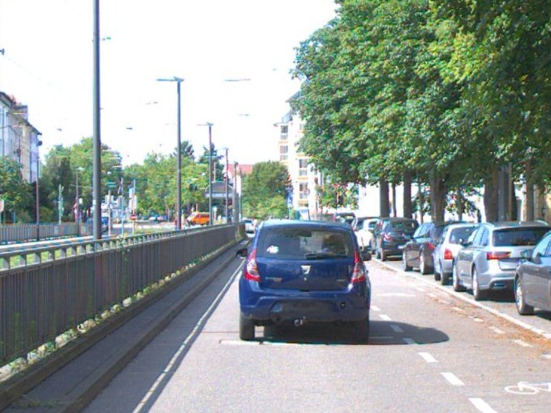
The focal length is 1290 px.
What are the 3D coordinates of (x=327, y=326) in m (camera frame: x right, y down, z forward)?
(0.66, 1.43, 16.19)

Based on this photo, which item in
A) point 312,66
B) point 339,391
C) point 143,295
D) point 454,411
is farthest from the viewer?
point 312,66

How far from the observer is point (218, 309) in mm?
21805

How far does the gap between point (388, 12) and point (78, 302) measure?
97.4ft

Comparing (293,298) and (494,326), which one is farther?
(494,326)

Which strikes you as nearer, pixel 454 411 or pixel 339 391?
pixel 454 411

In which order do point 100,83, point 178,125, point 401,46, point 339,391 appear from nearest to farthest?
point 339,391 → point 100,83 → point 178,125 → point 401,46

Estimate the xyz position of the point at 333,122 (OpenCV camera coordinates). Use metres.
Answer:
(2.95, -4.10, 65.95)

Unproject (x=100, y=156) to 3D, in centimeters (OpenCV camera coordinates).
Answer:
(-230, -62, 1729)

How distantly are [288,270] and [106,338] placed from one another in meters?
2.32

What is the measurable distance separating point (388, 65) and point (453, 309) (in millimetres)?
25728

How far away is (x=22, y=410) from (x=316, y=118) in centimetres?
6793

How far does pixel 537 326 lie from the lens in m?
19.0

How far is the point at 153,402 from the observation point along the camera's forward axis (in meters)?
11.0

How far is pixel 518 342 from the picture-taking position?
1671 centimetres

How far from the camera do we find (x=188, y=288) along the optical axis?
1012 inches

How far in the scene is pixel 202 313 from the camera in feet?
68.3

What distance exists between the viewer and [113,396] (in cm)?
1137

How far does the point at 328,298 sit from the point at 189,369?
291 cm

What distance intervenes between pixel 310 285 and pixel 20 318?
5.75m

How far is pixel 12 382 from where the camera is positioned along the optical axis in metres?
10.2

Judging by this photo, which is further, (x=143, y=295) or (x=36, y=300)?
(x=143, y=295)

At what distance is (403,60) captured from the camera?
41066 mm
